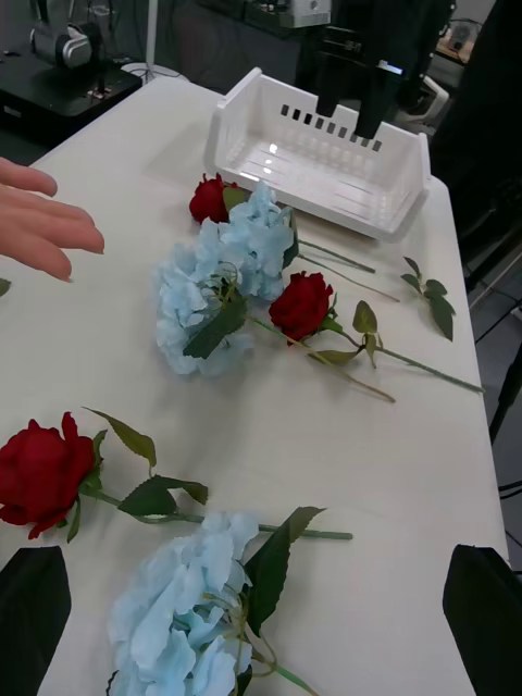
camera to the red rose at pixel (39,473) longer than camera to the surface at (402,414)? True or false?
false
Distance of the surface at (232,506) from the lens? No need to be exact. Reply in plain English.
The camera is 15 in from the surface at (232,506).
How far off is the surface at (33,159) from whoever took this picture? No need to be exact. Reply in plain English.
Close to 74 in.
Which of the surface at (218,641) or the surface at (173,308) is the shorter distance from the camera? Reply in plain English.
Looks like the surface at (218,641).
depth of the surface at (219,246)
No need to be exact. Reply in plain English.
The camera is 19 in from the surface at (219,246).
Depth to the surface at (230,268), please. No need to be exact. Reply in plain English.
19 in.
